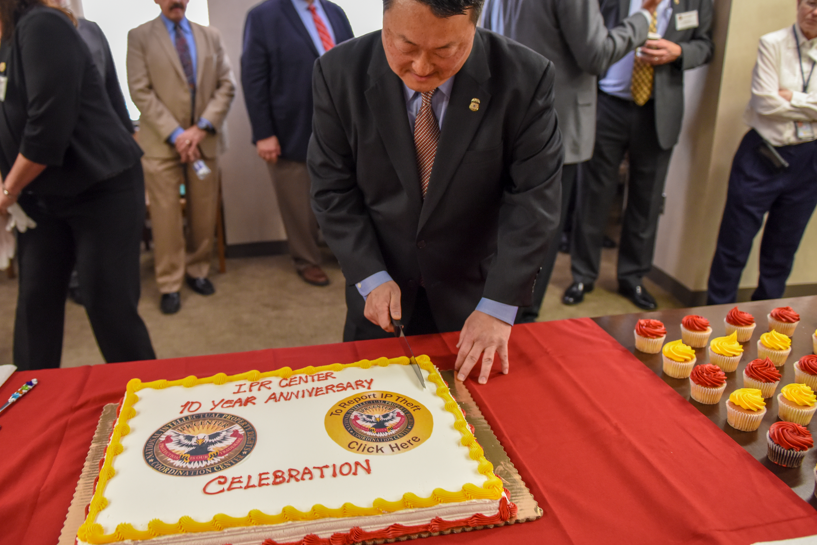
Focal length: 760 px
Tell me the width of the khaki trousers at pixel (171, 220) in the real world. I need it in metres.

The khaki trousers at pixel (171, 220): about 0.34 meters.

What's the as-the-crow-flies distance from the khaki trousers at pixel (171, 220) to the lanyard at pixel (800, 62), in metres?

My estimate is 3.09 meters.

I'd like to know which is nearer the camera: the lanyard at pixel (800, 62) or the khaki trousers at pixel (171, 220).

The lanyard is closer.

